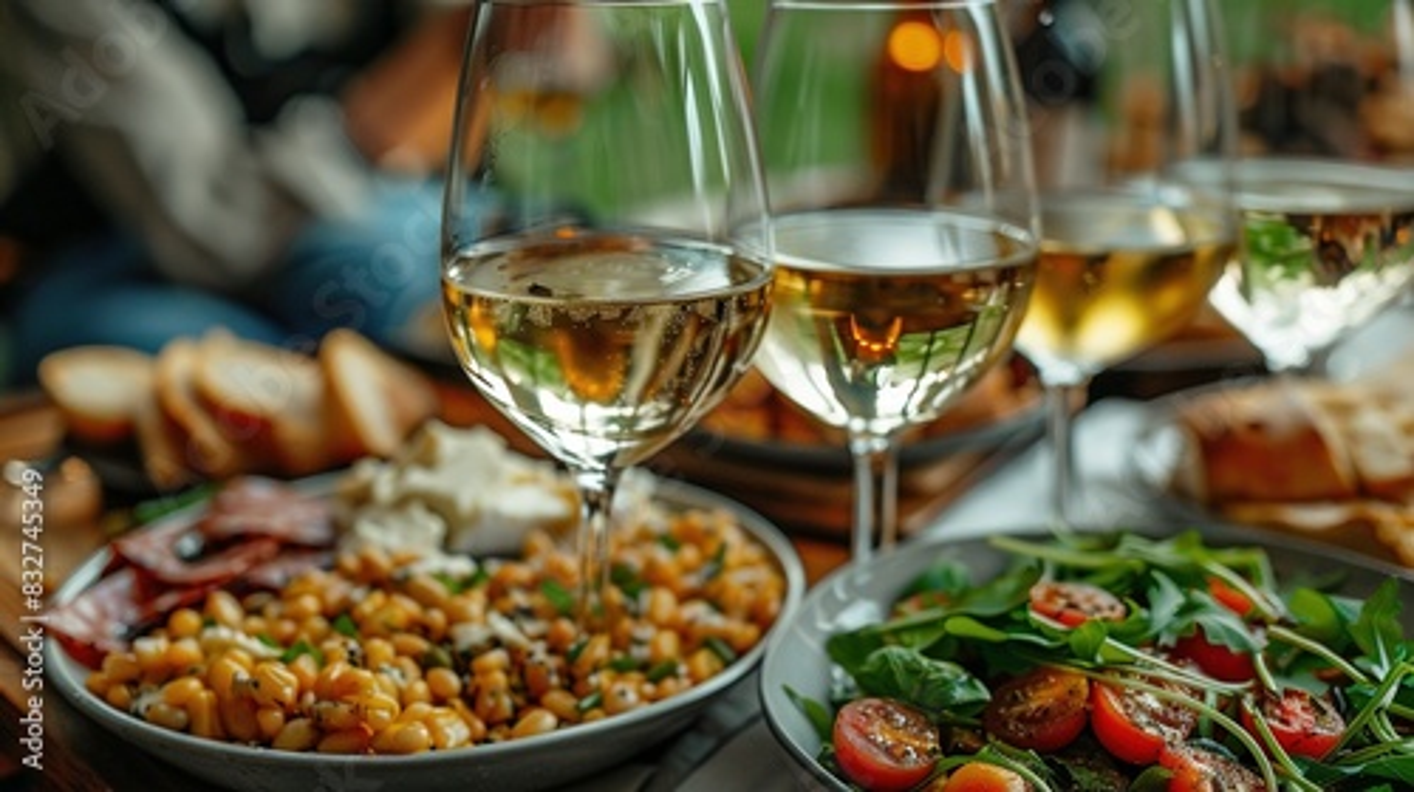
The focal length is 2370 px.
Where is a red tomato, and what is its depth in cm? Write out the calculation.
Location: (1135, 722)
Opposite edges: (1093, 711), (1189, 734)
Size in pixels = sqrt((1189 - 1093)^2 + (734 - 711)^2) = 99 px
True size: about 3.0 cm
Distance from the camera = focal length * true size / size in pixels = 2370 * 3.0 / 99 = 71.8 cm
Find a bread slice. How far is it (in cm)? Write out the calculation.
Location: (267, 403)
Opposite edges: (205, 340), (329, 462)
Size in pixels = sqrt((329 - 205)^2 + (462 - 340)^2) = 174 px
True size: about 7.7 cm
Distance from the camera = focal length * true size / size in pixels = 2370 * 7.7 / 174 = 104.9 cm
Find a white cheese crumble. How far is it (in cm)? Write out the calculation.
Location: (456, 496)
Opposite edges: (340, 499), (575, 496)
Size in pixels = sqrt((575 - 340)^2 + (499 - 496)^2) = 235 px
True size: about 9.0 cm
Distance from the camera = focal length * true size / size in pixels = 2370 * 9.0 / 235 = 90.8 cm
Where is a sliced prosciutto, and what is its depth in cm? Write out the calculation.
Location: (196, 564)
Opposite edges: (52, 632), (326, 502)
Size in pixels = sqrt((326 - 52)^2 + (632 - 502)^2) = 303 px
True size: about 11.2 cm
Distance from the camera = focal length * true size / size in pixels = 2370 * 11.2 / 303 = 87.6 cm
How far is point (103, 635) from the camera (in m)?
0.824
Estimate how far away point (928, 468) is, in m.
1.017
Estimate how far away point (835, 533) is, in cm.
98.6
